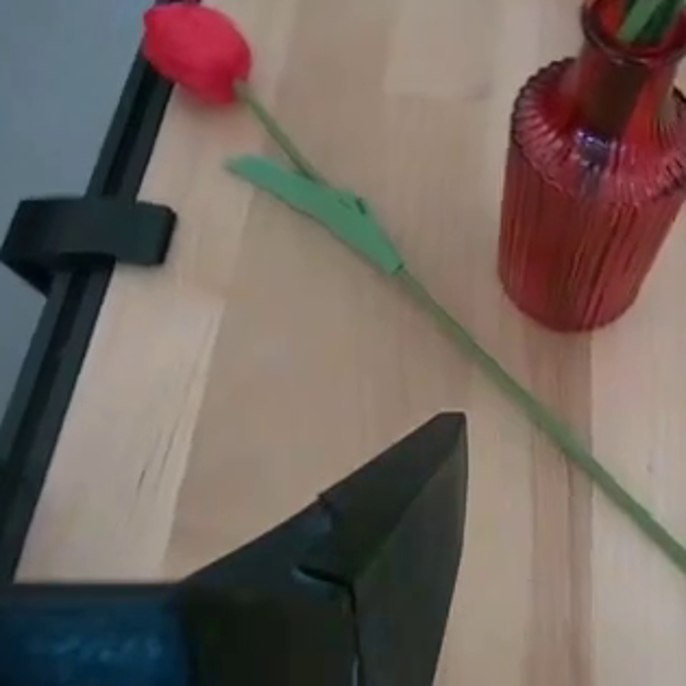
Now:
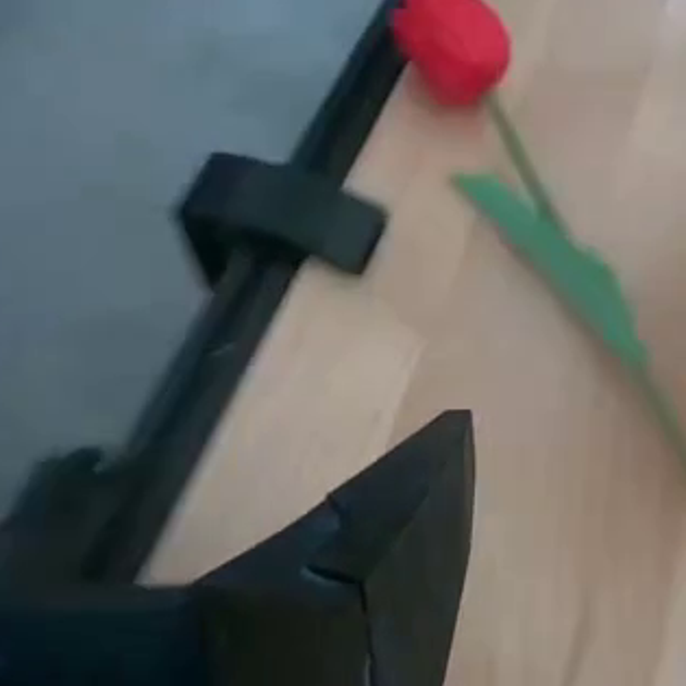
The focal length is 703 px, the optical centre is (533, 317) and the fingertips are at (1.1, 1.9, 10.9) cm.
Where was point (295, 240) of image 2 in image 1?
[100, 252]
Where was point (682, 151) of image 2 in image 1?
[433, 81]
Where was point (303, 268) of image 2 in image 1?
[115, 272]
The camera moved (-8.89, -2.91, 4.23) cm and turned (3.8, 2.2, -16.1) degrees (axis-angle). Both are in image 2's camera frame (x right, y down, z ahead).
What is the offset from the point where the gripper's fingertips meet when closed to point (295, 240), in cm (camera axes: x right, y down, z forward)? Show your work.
Same point in image 1: (100, 252)
Lens distortion: small
With the camera's turn undone = (100, 252) rotated by (-3.8, -2.2, 16.1) degrees = (96, 174)
Shift in x = 96 - 295 = -199 px
Pixels from centre = 96 - 533 = -437 px
Depth = (focal length * move right - pixels from centre * move ahead) / shift = (703 * (-8.89) - (-437) * 4.23) / (-199) = (-6249.67 - (-1848.51)) / (-199) = -4401.16 / (-199) = 22.1 cm
Right of the camera = (x - centre x) * depth / focal length = (295 - 533) * 22.1 / 703 = -7.5 cm
Down from the camera = (y - centre y) * depth / focal length = (240 - 317) * 22.1 / 703 = -2.4 cm
From the fingertips = (right, down, depth) - fingertips = (-7.5, -2.4, 22.1) - (1.1, 1.9, 10.9) = (-8.6, -4.3, 11.2) cm
Would the fingertips close on that exact spot? no
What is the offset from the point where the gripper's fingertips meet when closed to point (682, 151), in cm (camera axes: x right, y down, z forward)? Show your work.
Same point in image 1: (433, 81)
Lens distortion: small
With the camera's turn undone = (433, 81) rotated by (-3.8, -2.2, 16.1) degrees = (470, 109)
Shift in x = 470 - 682 = -212 px
Pixels from centre = 470 - 533 = -63 px
Depth = (focal length * move right - pixels from centre * move ahead) / shift = (703 * (-8.89) - (-63) * 4.23) / (-212) = (-6249.67 - (-266.49)) / (-212) = -5983.18 / (-212) = 28.2 cm
Right of the camera = (x - centre x) * depth / focal length = (682 - 533) * 28.2 / 703 = 6.0 cm
Down from the camera = (y - centre y) * depth / focal length = (151 - 317) * 28.2 / 703 = -6.7 cm
From the fingertips = (right, down, depth) - fingertips = (6.0, -6.7, 28.2) - (1.1, 1.9, 10.9) = (4.9, -8.6, 17.3) cm
Would the fingertips close on that exact spot? no
